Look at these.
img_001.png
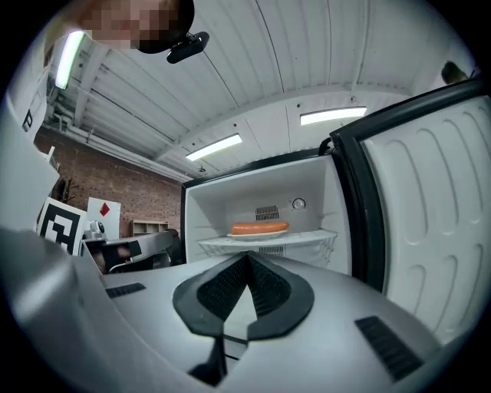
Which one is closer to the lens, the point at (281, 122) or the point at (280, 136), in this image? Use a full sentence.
Between the point at (280, 136) and the point at (281, 122), the nearer to the camera turns out to be the point at (281, 122).
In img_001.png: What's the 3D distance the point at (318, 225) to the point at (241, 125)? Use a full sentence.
As the crow flies, the point at (318, 225) to the point at (241, 125) is 7.0 feet.
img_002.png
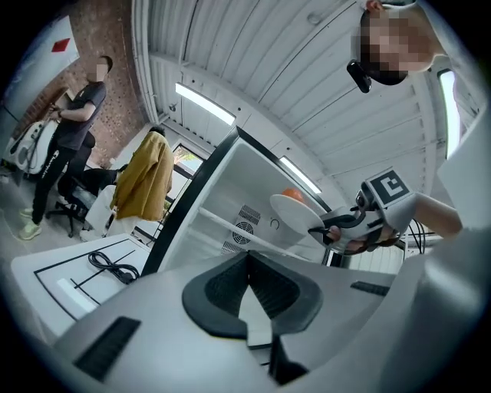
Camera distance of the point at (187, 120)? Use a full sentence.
The estimated depth of the point at (187, 120) from the camera is 8.1 feet.
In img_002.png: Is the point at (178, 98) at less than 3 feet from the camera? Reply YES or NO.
NO.
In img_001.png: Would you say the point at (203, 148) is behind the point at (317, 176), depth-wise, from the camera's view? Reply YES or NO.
YES.
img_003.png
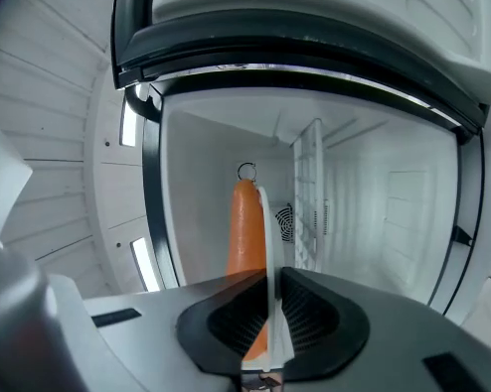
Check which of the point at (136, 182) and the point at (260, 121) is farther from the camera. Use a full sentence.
Between the point at (136, 182) and the point at (260, 121), the object deeper in the scene is the point at (136, 182).
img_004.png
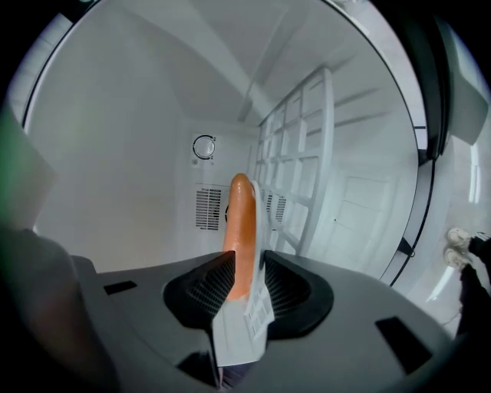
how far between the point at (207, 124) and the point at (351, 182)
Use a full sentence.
Measured point to point, the point at (207, 124) and the point at (351, 182) are 1.1 feet apart.
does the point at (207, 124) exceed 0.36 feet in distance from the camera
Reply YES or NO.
YES.
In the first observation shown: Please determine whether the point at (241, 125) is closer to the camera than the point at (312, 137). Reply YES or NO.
YES.
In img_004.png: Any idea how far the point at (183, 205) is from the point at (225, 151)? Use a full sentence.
The straight-line distance between the point at (183, 205) and the point at (225, 151) is 0.4 feet.
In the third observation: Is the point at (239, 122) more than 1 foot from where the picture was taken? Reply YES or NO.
NO.
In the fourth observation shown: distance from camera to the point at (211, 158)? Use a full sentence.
Measured from the camera, the point at (211, 158) is 0.7 feet away.
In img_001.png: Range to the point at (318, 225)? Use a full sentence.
Judging by eye, the point at (318, 225) is 1.1 feet from the camera.
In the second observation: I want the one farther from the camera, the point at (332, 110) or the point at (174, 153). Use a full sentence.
Comparing how far the point at (332, 110) and the point at (174, 153) are from the camera, the farther is the point at (174, 153).
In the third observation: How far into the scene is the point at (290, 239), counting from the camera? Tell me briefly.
The depth of the point at (290, 239) is 1.0 feet.
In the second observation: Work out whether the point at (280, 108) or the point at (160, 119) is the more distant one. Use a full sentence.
Of the point at (280, 108) and the point at (160, 119), the one farther from the camera is the point at (160, 119).
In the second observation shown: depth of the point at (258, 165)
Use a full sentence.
The distance between the lens and the point at (258, 165) is 0.9 feet.
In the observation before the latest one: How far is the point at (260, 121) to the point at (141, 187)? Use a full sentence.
In the real scene, the point at (260, 121) and the point at (141, 187) are separated by 8.0 feet, point to point.
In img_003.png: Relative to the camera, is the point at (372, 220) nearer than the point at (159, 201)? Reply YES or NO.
NO.
